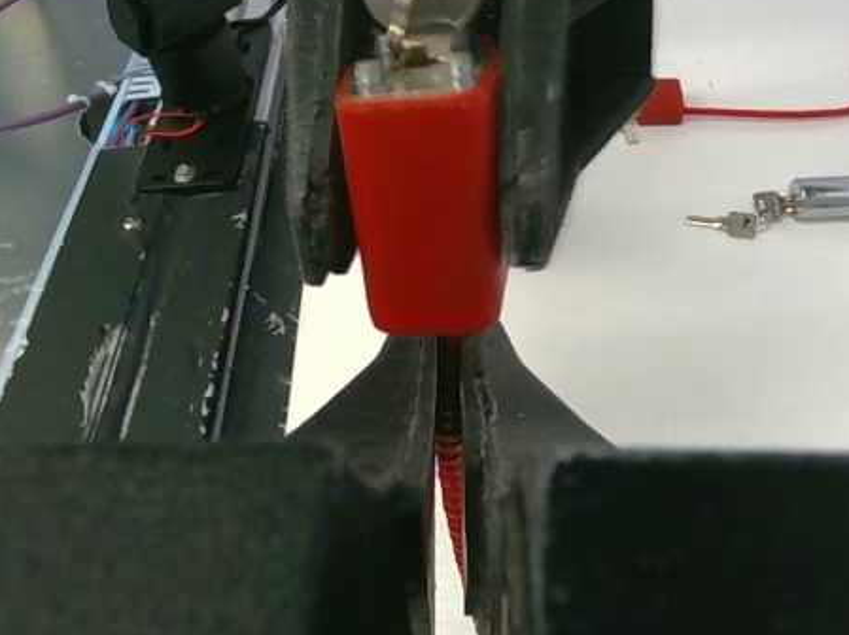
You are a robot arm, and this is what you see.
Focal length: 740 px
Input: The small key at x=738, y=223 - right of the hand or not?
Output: Yes.
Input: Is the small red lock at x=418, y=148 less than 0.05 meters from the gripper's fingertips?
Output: No.
